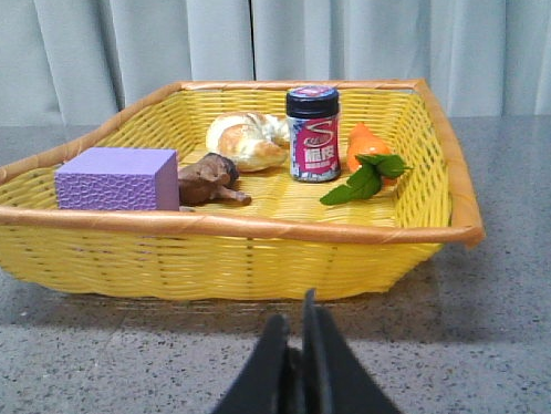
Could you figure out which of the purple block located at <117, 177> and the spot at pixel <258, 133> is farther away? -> spot at pixel <258, 133>
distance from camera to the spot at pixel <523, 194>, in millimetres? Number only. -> 467
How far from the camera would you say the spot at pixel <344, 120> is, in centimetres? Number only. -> 59.8
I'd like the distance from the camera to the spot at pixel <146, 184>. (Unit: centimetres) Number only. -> 32.6
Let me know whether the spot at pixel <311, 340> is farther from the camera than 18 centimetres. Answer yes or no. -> no
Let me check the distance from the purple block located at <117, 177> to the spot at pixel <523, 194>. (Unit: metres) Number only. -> 0.338
